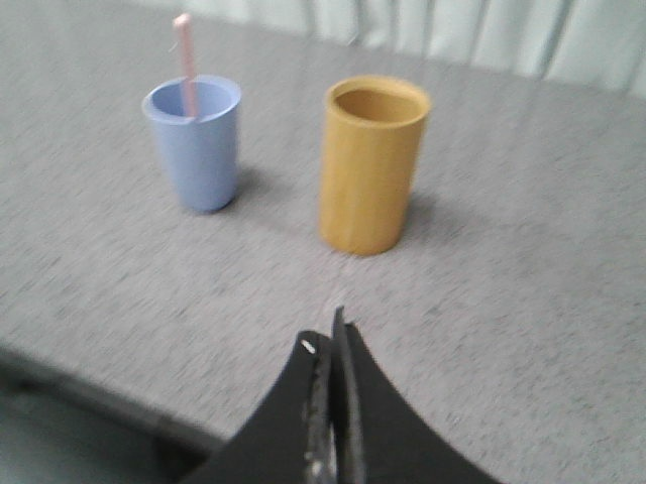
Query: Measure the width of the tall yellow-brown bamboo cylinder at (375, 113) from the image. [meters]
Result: 0.074 m
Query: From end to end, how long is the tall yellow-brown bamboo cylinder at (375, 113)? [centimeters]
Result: 15.0 cm
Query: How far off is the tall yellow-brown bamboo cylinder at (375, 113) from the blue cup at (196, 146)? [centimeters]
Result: 15.6 cm
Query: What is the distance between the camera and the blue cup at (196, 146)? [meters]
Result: 0.420 m
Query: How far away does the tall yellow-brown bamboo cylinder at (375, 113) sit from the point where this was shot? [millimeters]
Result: 431 mm
